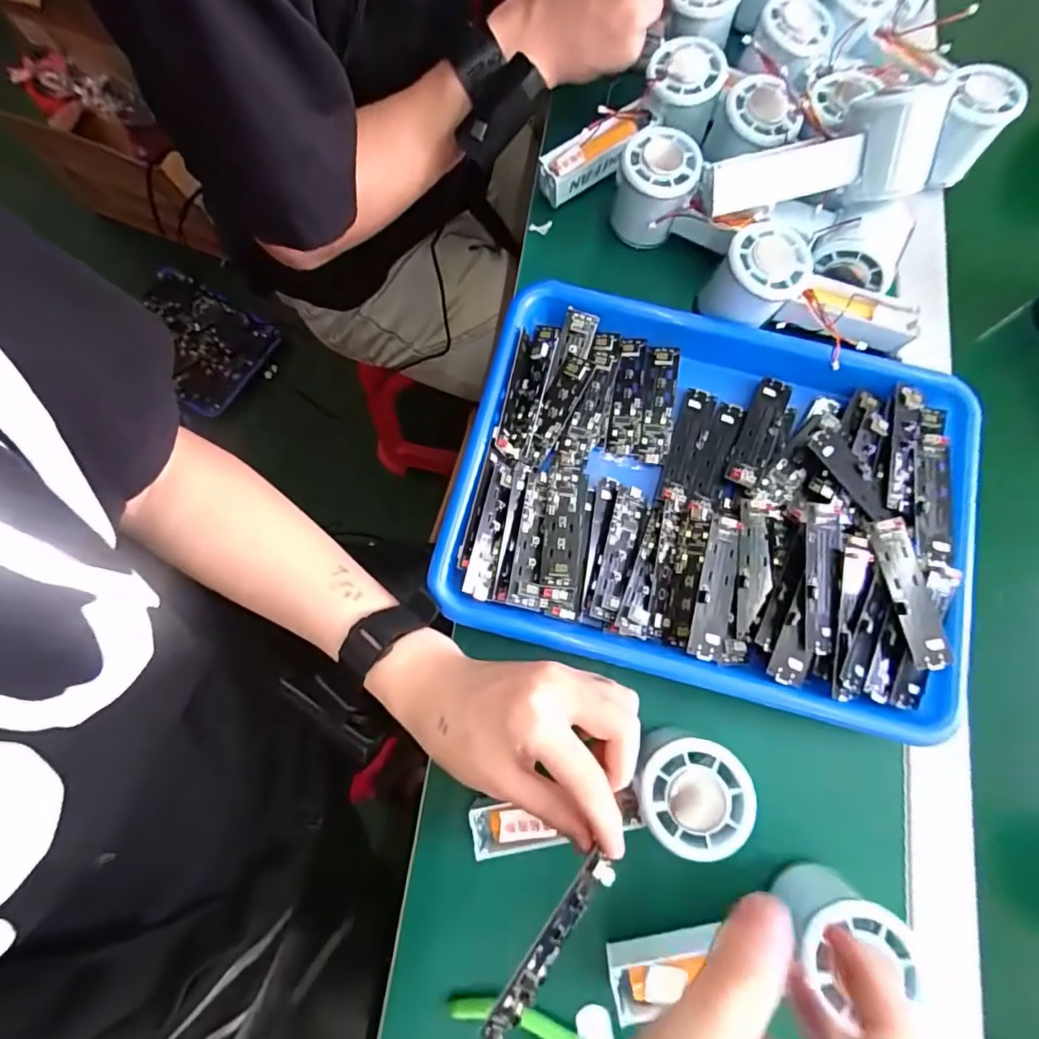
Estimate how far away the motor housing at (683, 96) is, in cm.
40.4
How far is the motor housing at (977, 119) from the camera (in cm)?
40.8
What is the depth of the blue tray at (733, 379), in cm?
35.2
